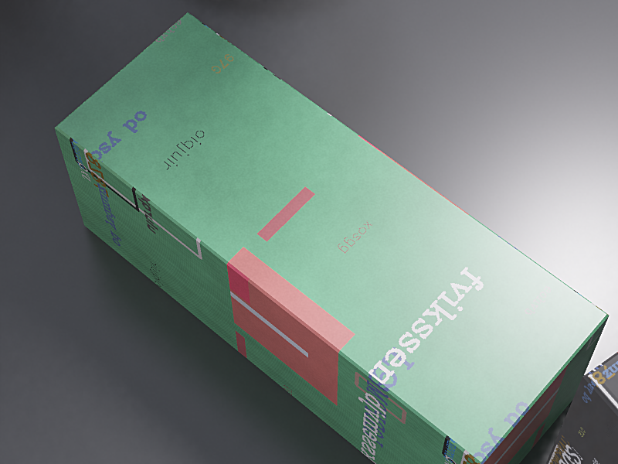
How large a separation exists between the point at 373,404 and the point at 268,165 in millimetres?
92

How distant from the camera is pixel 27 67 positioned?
59.3 centimetres

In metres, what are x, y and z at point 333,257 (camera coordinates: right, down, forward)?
(0.008, 0.009, 0.463)

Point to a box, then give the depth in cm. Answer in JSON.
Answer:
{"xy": [325, 257], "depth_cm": 46.3}

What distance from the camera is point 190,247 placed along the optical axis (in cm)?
47.8

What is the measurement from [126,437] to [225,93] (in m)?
0.13

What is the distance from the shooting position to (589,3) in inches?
23.95

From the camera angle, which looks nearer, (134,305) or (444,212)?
(444,212)

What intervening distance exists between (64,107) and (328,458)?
19.4cm

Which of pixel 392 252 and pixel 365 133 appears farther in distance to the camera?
pixel 365 133

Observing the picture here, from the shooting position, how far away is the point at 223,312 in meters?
0.50

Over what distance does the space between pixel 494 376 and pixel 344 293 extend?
57 mm

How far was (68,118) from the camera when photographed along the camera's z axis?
0.49 m

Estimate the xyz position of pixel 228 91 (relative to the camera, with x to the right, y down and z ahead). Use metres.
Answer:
(-0.030, -0.051, 0.497)

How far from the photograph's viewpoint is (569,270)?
1.779ft

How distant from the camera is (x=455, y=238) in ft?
1.53

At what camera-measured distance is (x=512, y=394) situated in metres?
0.44

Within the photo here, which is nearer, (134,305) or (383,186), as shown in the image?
(383,186)
